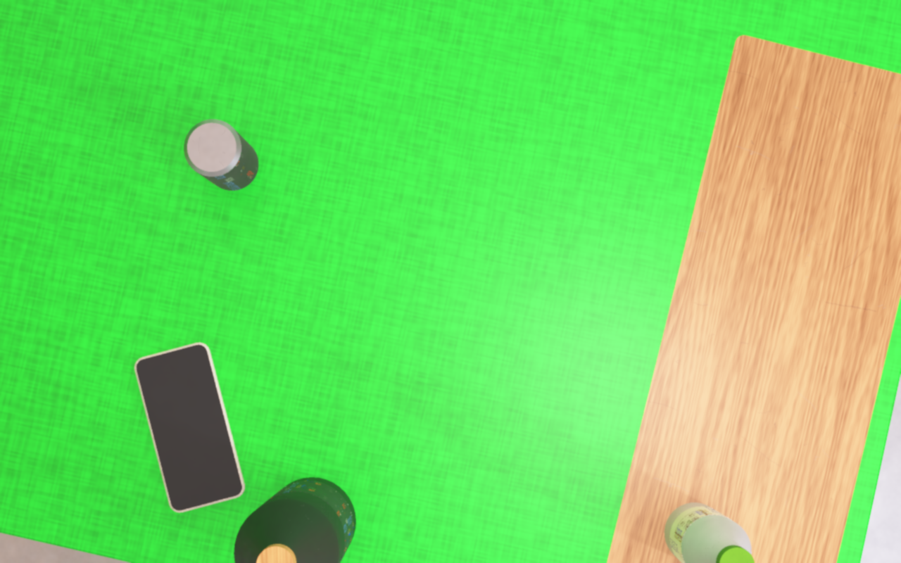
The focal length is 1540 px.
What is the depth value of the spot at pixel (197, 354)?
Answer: about 1.5 m
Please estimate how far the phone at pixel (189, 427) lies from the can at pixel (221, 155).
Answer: about 0.3 m
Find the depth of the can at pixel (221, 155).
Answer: about 1.4 m
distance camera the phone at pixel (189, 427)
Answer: about 1.5 m
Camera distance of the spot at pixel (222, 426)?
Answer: about 1.5 m
